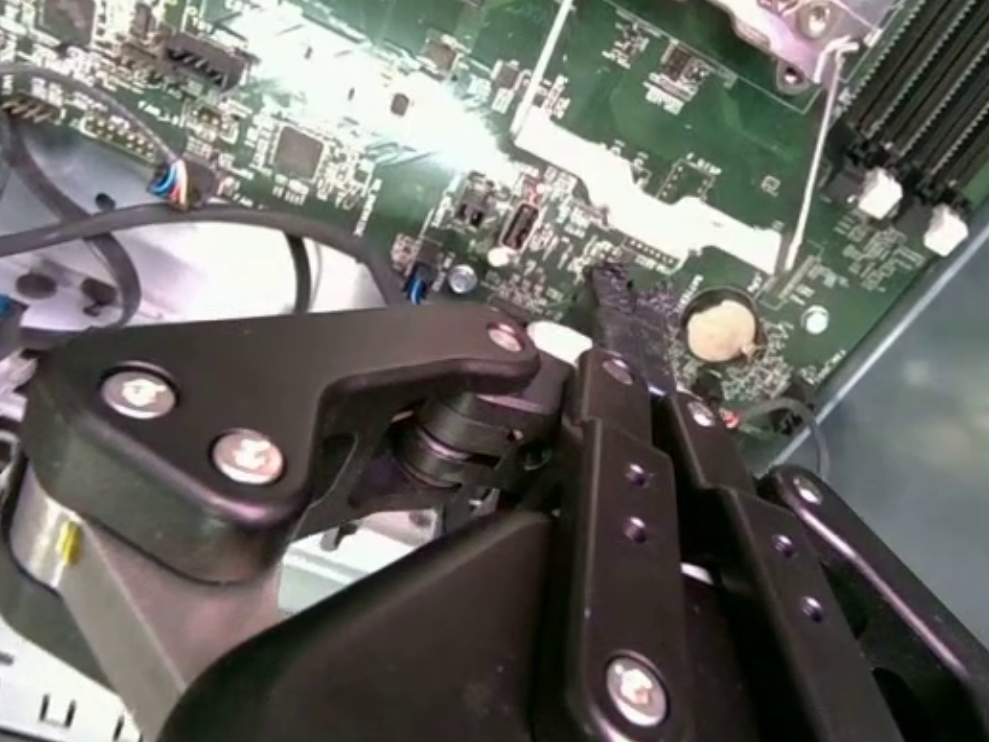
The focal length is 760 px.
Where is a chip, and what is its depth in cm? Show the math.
Position in the image: (66, 12)
Endpoints: (42, 8), (94, 19)
Size in pixels = sqrt((94 - 42)^2 + (19 - 8)^2) = 53 px
Physical size: about 1.2 cm
Depth = focal length * physical size / size in pixels = 760 * 1.2 / 53 = 17.2 cm
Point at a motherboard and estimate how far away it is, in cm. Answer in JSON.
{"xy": [765, 114], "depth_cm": 18.5}
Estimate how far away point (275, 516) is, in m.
0.068
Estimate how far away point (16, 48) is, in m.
0.181
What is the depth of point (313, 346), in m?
0.091
